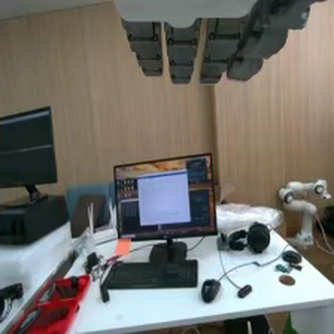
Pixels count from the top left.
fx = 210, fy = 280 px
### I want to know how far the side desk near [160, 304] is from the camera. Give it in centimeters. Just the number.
79

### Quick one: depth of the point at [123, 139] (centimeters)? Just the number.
261

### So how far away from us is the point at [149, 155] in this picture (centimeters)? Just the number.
263

